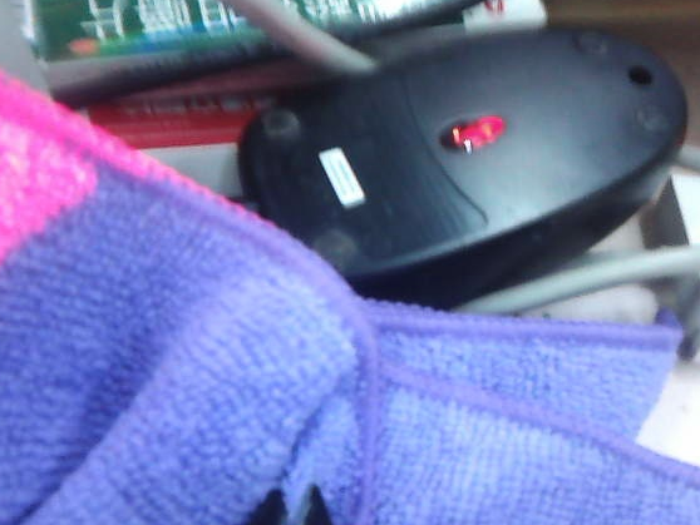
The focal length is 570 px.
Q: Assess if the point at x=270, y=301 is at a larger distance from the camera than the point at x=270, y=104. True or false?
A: false
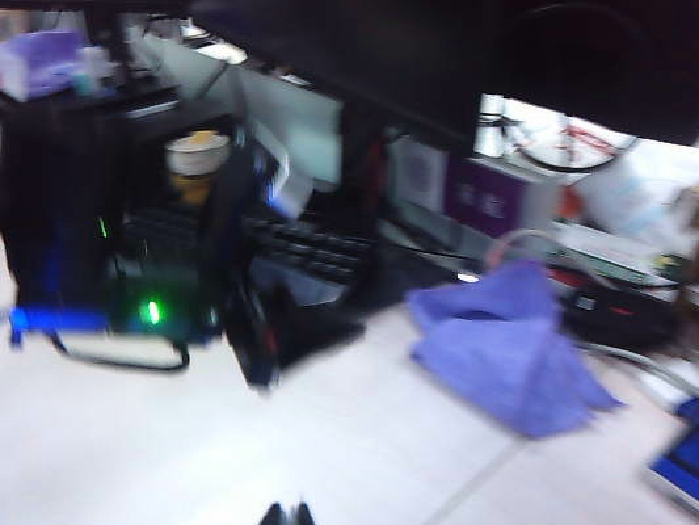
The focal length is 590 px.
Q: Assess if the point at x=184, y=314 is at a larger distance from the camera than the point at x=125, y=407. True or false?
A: false
